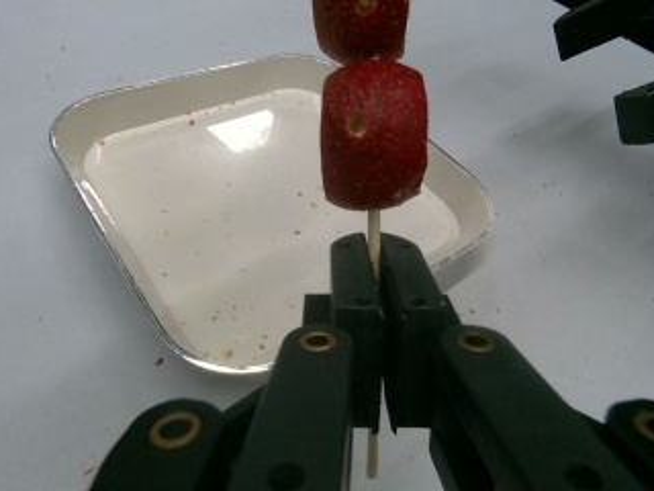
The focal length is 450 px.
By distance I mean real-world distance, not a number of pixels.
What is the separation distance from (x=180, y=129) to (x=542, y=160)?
203 mm

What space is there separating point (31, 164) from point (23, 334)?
3.26 inches

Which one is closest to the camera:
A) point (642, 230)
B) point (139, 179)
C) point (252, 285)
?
point (252, 285)

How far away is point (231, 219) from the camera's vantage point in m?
0.184

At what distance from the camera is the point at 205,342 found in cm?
14.9

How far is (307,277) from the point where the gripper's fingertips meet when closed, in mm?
62

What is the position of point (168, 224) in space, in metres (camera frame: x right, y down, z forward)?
(-0.064, -0.009, 0.178)

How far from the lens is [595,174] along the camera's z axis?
0.259 m

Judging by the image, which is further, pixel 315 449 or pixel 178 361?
pixel 178 361

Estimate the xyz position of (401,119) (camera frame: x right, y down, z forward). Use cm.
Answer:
(1.3, -2.3, 7.9)

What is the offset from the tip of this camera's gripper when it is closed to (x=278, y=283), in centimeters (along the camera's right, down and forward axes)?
(-2.7, 0.7, 5.5)

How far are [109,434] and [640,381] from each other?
0.192 m

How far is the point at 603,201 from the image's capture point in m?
0.244

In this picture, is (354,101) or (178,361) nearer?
(354,101)

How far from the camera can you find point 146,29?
0.271 meters

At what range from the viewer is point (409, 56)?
0.314 meters

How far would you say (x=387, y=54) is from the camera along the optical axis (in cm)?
9.2

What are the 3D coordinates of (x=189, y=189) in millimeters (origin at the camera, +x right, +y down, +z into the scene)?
(-59, -24, 191)

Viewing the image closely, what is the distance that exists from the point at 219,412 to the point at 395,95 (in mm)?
59

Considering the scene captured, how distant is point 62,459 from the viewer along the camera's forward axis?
0.123 meters

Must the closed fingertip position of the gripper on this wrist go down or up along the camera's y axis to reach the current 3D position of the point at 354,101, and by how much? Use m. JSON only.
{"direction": "up", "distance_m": 0.033}

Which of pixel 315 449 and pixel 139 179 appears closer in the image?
pixel 315 449

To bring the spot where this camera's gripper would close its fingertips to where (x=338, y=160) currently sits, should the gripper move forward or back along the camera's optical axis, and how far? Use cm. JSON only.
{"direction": "back", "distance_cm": 3.1}

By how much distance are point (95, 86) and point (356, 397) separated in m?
0.224

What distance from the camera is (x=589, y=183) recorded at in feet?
0.830

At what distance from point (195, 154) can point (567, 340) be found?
180 millimetres

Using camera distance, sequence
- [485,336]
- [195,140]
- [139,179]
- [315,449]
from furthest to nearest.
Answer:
[195,140], [139,179], [485,336], [315,449]
